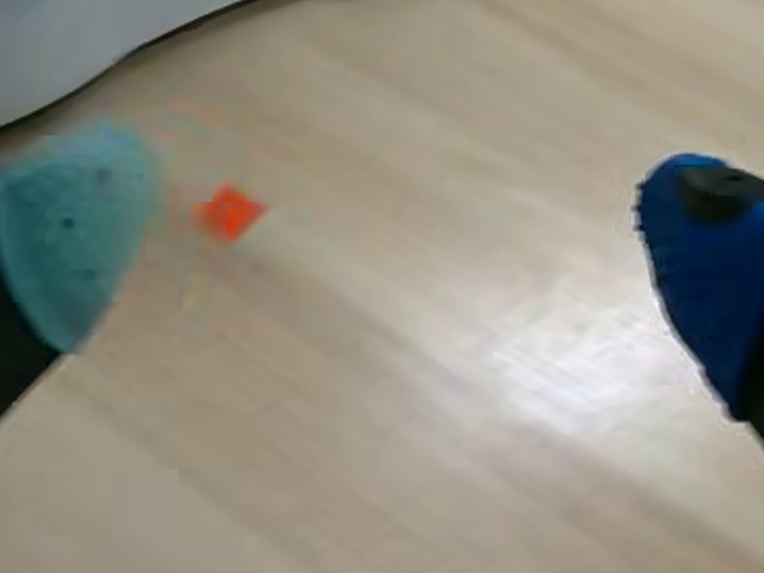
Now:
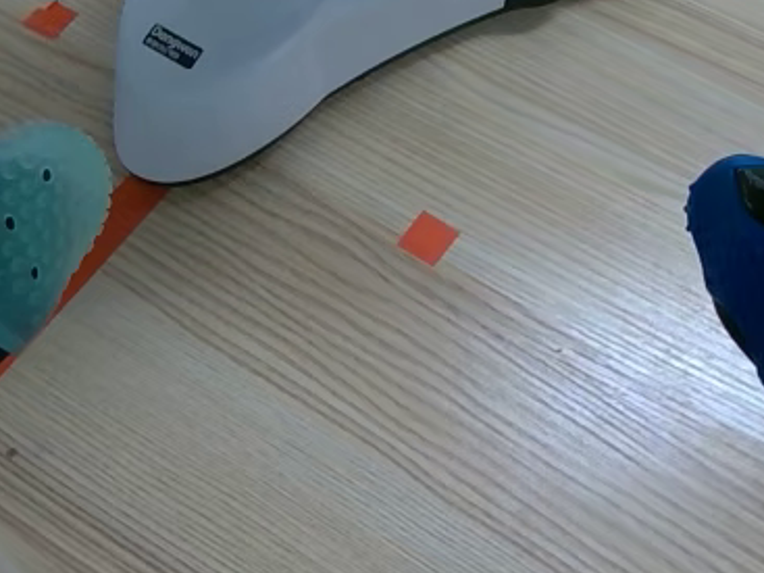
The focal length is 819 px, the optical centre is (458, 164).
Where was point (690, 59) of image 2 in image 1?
[538, 34]
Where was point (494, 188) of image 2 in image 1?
[312, 161]
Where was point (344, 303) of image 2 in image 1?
[128, 281]
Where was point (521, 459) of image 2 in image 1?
[310, 457]
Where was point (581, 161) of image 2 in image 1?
[411, 136]
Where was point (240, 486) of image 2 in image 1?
out of view
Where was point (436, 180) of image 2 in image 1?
[248, 150]
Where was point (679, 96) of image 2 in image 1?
[523, 73]
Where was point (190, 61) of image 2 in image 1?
out of view
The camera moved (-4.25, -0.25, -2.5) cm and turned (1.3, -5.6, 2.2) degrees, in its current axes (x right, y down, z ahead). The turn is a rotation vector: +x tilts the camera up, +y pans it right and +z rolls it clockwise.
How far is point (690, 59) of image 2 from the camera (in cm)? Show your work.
In image 1: (538, 34)
Lens distortion: small
With the camera's turn undone = (538, 34) rotated by (-1.3, 5.6, -2.2) degrees = (615, 47)
Parallax in x = 615 − 690 = -75 px
Pixels from centre = 615 − 458 = 157 px
Depth = (focal length × move right − pixels from centre × move ahead) / parallax = (819 × (-4.25) − 157 × (-2.5)) / (-75) = (-3480.75 − (-392.5)) / (-75) = -3088.25 / (-75) = 41.2 cm
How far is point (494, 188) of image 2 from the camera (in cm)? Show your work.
In image 1: (312, 161)
Lens distortion: small
With the camera's turn undone = (312, 161) rotated by (-1.3, 5.6, -2.2) degrees = (394, 184)
Parallax in x = 394 − 494 = -100 px
Pixels from centre = 394 − 458 = -64 px
Depth = (focal length × move right − pixels from centre × move ahead) / parallax = (819 × (-4.25) − (-64) × (-2.5)) / (-100) = (-3480.75 − 160) / (-100) = -3640.75 / (-100) = 36.4 cm
